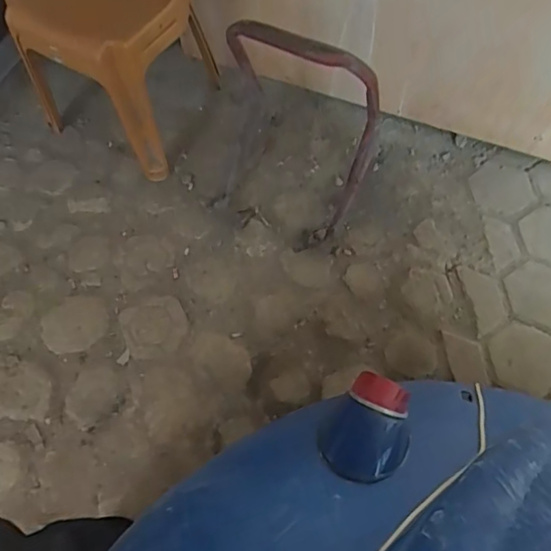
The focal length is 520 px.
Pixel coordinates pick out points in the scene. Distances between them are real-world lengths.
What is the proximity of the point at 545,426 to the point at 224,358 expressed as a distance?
78.5 centimetres

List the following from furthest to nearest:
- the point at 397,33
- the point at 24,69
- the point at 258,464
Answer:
the point at 24,69 → the point at 397,33 → the point at 258,464

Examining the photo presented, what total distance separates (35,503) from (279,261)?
854 mm

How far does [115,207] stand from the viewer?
5.144 ft

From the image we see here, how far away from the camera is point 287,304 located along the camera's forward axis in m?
1.431

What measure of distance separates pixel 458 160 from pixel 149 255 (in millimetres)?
954

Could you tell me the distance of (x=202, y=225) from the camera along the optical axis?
1.519 m

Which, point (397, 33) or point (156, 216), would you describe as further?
point (156, 216)

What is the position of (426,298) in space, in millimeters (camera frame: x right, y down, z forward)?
(403, 62, 1400)

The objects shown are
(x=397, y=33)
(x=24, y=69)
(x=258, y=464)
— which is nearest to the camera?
(x=258, y=464)

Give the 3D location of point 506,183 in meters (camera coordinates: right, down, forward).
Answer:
(0.670, -0.267, 1.520)

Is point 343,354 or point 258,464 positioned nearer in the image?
point 258,464

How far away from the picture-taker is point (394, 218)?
1513mm

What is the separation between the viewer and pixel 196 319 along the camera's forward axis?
1416 mm

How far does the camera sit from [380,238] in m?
1.490

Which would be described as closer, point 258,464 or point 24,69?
point 258,464

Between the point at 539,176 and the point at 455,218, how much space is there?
0.278 meters

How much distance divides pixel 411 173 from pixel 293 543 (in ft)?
3.973

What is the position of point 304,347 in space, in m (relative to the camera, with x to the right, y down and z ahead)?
(0.077, 0.189, 1.382)

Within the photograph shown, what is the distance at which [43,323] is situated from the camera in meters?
1.437

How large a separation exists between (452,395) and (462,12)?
91.9cm

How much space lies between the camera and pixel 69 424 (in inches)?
52.40

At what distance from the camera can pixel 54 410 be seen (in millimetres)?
1342
